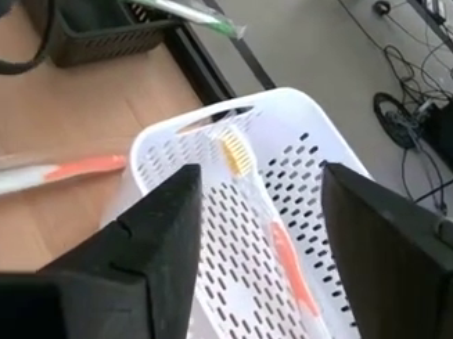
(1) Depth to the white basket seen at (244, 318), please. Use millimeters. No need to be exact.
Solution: 277
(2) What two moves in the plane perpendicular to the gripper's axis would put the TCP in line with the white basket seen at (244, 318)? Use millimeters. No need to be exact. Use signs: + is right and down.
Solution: [5, 166]
